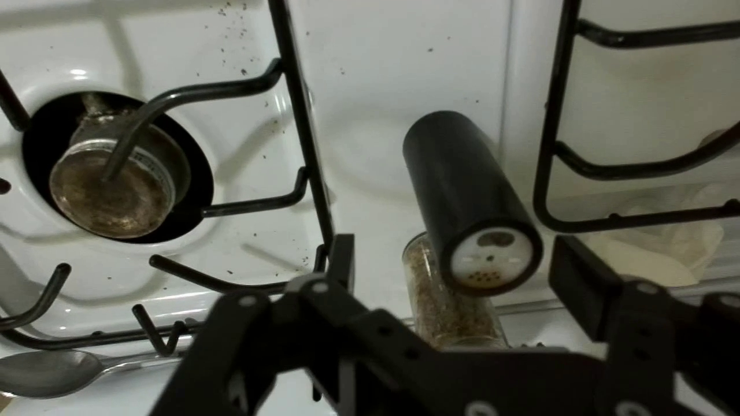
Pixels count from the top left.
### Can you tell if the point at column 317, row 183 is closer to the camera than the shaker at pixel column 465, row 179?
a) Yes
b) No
b) No

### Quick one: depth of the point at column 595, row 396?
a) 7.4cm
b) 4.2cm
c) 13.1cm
a) 7.4cm

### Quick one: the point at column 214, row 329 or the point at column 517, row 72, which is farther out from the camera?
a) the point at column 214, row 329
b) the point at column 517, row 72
b) the point at column 517, row 72

